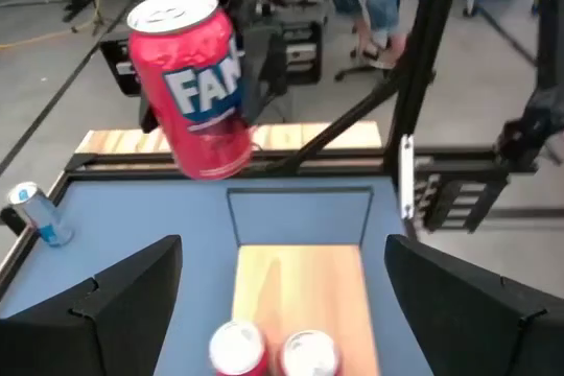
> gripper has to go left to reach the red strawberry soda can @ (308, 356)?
no
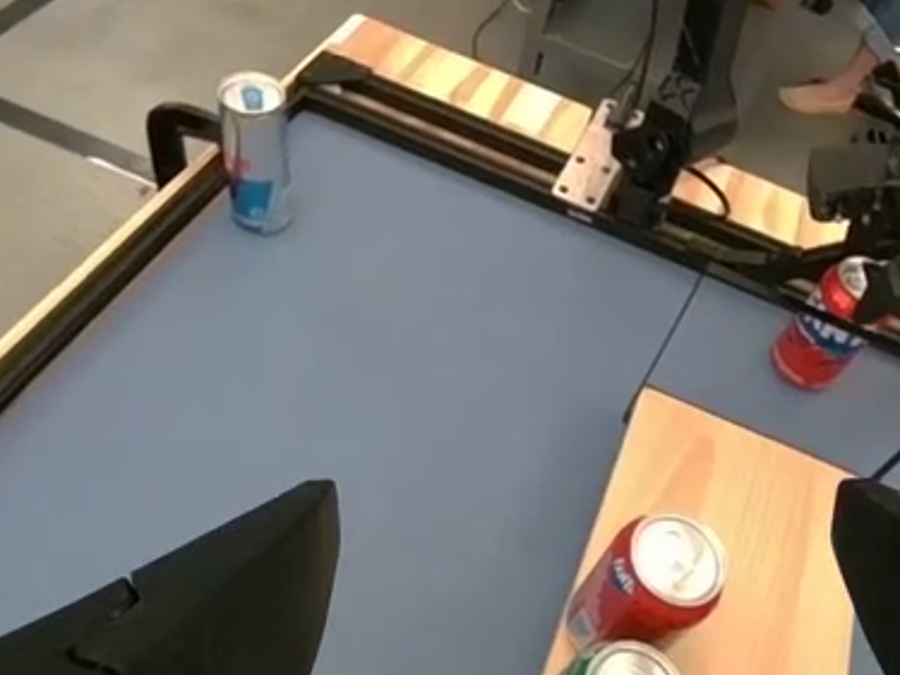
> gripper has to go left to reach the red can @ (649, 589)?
no
